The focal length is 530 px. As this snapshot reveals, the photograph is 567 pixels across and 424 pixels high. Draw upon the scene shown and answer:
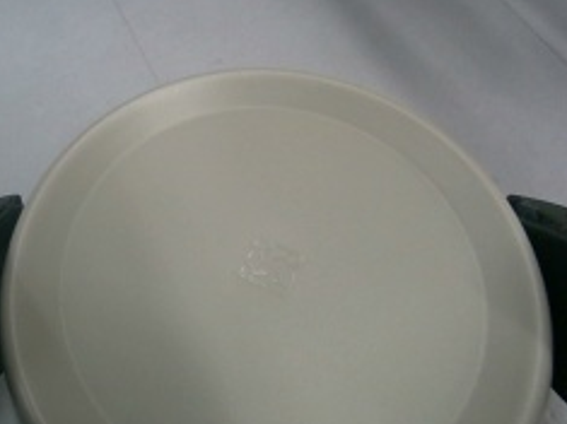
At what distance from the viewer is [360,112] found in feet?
0.283

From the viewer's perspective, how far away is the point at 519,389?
2.70 inches

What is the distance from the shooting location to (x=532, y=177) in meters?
0.120

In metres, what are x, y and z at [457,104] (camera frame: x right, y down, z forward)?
(0.039, -0.025, 0.126)

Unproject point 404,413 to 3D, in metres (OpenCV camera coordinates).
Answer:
(0.014, 0.024, 0.066)

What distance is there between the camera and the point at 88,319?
0.215 ft

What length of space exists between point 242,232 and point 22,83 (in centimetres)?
7.7

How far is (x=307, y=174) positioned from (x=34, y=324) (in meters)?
0.044

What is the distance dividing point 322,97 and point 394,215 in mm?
23

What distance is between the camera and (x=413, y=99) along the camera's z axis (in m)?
0.126

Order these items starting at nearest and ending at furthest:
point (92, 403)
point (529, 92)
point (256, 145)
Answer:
point (92, 403)
point (256, 145)
point (529, 92)

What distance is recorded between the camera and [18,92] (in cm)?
11.4

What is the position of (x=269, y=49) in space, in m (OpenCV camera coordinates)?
(-0.004, -0.040, 0.128)

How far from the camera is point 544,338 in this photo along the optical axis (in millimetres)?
73

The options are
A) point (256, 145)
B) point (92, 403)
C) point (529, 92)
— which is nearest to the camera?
point (92, 403)

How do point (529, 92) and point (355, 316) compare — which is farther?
point (529, 92)

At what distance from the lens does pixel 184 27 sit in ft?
0.420

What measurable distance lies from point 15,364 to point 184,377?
0.021m

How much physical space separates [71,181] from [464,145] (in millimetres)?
86

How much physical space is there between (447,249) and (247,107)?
37mm

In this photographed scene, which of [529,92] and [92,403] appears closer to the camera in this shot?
[92,403]

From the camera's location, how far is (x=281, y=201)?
3.06 inches
